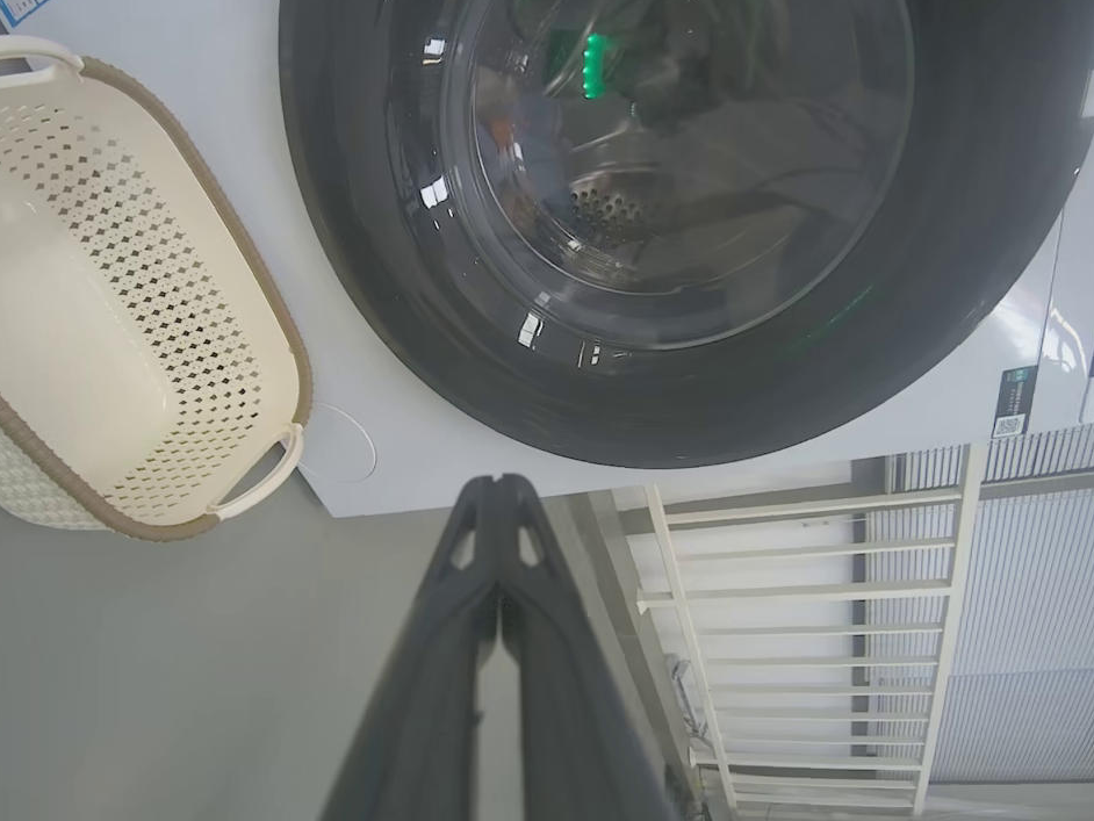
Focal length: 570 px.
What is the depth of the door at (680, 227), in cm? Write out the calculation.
Actual size ≈ 44.2 cm
Endpoints: (315, 227), (1050, 227)
Size in pixels = 1050 - 315 = 735 px
Distance = focal length × actual size / size in pixels = 570 × 44.2 / 735 = 34.3 cm
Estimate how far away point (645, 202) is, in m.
0.421
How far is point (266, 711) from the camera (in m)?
0.532
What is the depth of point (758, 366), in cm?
40.1
